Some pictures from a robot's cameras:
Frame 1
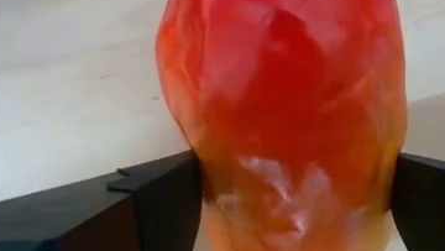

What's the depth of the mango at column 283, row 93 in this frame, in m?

0.095 m.

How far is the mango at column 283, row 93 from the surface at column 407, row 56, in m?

0.063 m.

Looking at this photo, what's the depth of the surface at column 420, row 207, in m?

0.085 m.

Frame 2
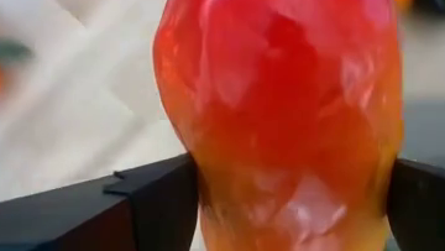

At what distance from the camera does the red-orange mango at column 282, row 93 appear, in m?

0.095 m.

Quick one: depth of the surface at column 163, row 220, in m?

0.079 m.

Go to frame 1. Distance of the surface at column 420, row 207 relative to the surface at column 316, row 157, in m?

0.026 m.

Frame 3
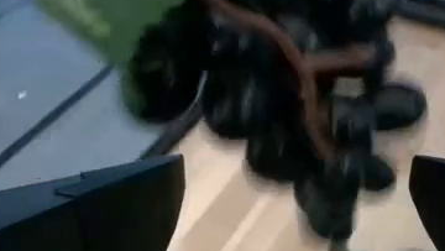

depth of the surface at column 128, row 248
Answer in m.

0.076 m.

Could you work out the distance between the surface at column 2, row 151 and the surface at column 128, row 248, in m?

2.003 m.

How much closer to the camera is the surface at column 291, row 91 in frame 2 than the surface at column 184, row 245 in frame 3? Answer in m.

0.392 m.

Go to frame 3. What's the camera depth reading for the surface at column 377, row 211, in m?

0.469 m.

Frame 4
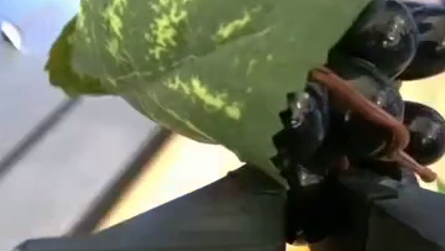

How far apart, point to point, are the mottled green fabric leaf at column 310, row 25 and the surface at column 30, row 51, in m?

2.760 m.

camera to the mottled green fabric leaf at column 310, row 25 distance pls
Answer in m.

0.077 m.

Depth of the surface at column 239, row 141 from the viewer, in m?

0.082 m.

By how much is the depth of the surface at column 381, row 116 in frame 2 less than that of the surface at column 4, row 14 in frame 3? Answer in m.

2.619 m.

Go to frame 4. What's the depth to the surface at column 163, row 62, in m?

0.084 m.

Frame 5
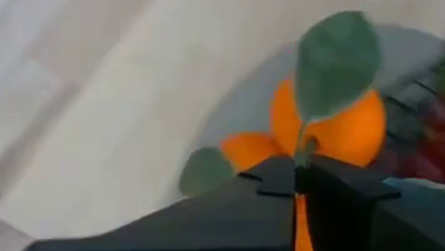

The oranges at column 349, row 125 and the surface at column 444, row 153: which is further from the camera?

The surface at column 444, row 153.

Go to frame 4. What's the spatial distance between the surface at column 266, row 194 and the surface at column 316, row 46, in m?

0.031 m.

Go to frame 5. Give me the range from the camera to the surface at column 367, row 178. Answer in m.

0.078 m.

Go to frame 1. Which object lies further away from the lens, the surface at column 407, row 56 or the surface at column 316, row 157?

The surface at column 407, row 56.

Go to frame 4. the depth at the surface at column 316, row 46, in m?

0.076 m.

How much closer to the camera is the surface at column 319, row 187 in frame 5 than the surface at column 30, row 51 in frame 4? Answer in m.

2.446 m.

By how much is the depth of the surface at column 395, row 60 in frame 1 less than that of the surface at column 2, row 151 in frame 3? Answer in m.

1.745 m.

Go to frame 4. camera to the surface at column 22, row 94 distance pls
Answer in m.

2.276 m.

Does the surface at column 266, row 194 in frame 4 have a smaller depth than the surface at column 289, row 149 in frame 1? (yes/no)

Yes.

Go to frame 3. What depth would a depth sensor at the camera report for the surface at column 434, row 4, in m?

0.691 m.

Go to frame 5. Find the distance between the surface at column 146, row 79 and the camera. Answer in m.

0.313 m.

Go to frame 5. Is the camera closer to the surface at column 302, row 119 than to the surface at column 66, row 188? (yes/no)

Yes.

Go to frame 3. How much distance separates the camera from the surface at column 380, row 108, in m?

0.165 m.

